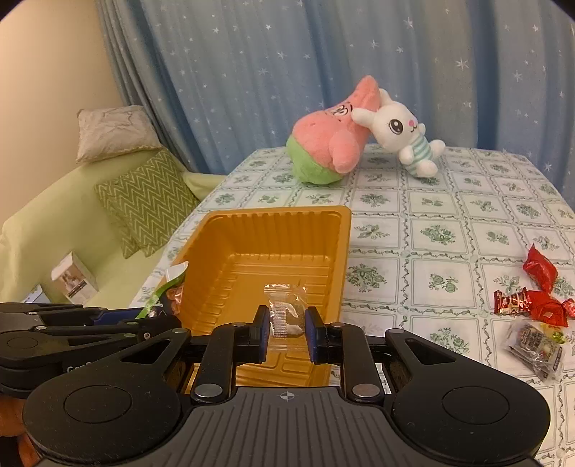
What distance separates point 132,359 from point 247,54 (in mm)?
999

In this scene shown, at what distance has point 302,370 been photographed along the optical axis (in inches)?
9.95

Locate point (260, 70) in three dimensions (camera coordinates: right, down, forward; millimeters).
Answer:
(-89, -611, 775)

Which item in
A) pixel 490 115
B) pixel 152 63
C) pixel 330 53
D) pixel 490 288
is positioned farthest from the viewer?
pixel 152 63

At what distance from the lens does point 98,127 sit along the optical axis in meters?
0.973

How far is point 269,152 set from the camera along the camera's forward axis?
0.733m

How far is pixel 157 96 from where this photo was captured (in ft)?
3.475

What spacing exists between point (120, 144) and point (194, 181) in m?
0.420

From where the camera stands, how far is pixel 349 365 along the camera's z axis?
6.9 centimetres

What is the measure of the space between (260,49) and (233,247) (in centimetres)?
73.7

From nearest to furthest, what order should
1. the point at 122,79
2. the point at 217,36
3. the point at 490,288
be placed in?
the point at 490,288 → the point at 217,36 → the point at 122,79

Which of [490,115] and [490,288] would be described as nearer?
[490,288]

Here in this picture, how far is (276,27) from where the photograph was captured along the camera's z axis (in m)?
0.642

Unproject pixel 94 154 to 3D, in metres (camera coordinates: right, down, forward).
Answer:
(-0.880, -0.432, 0.944)

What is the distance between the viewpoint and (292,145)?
19.27 inches

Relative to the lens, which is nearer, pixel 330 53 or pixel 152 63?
pixel 330 53

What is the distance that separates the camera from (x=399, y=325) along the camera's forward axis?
0.874 ft

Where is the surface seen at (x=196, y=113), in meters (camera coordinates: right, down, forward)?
(-0.427, -0.642, 1.115)

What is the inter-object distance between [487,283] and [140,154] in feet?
4.504

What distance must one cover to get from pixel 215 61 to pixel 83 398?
114.2 centimetres

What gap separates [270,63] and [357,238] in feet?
2.374

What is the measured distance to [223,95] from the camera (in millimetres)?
961

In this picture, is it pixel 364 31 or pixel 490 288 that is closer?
pixel 490 288
